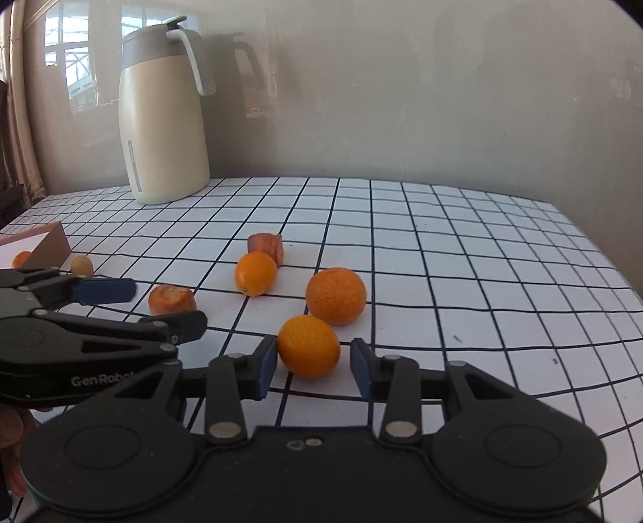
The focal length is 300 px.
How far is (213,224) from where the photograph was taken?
33.6 cm

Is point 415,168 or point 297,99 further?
point 415,168

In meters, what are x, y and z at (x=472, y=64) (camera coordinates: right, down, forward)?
(0.247, -0.322, 0.331)

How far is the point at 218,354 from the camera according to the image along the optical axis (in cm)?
18.2

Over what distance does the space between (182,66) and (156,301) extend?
0.342m

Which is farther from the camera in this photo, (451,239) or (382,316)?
(451,239)

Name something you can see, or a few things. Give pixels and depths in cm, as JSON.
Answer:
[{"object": "small orange", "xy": [308, 346], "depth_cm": 13.4}, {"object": "carrot stub", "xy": [172, 299], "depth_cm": 19.2}, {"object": "smooth kumquat-like fruit", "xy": [256, 272], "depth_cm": 21.7}]

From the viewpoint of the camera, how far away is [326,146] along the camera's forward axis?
455 millimetres

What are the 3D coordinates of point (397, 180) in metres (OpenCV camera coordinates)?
(0.138, -0.154, 0.467)

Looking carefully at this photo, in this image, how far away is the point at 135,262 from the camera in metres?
0.275

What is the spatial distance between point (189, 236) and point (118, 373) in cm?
24.2

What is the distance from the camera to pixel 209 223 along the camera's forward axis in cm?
33.6

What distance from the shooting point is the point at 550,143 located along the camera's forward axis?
1.190ft

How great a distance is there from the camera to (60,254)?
0.900 feet

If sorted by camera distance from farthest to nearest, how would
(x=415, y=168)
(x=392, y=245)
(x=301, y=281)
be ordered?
(x=415, y=168)
(x=392, y=245)
(x=301, y=281)

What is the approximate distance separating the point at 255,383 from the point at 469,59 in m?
0.506

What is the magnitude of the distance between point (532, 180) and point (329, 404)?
1.690 feet

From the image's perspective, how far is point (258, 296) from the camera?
9.02 inches
